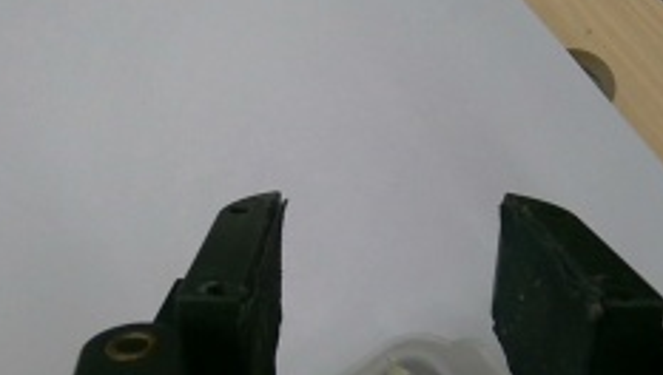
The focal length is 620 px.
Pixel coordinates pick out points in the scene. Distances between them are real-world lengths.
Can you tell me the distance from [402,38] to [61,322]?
10.29 inches

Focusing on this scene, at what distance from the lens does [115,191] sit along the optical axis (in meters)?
0.365

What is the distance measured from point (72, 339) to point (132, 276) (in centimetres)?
4.7

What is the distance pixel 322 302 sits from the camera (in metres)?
0.340

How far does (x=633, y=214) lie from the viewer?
0.345 m

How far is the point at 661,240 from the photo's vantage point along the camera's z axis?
34.0cm

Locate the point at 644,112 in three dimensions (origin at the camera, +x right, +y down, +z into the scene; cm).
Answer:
(19.5, -4.7, 38.5)

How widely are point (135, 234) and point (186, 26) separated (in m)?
0.137

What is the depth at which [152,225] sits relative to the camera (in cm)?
35.8

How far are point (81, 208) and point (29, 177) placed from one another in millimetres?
40

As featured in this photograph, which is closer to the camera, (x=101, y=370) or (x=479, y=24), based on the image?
(x=101, y=370)

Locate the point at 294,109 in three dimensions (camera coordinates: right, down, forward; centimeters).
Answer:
(-2.2, -4.7, 37.5)

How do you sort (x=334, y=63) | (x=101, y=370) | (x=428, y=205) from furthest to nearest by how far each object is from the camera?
(x=334, y=63) → (x=428, y=205) → (x=101, y=370)

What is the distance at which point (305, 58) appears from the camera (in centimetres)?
38.5

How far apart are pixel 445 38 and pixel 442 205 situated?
0.352ft

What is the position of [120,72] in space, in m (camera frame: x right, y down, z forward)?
(-0.133, -0.073, 0.389)

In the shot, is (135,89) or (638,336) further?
(135,89)

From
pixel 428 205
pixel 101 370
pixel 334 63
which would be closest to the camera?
pixel 101 370

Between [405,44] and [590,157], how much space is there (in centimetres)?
12.9

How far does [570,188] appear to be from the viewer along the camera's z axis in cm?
35.1

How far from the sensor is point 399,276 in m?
0.342

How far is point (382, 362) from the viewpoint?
0.325 m

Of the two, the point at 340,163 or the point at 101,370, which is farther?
the point at 340,163
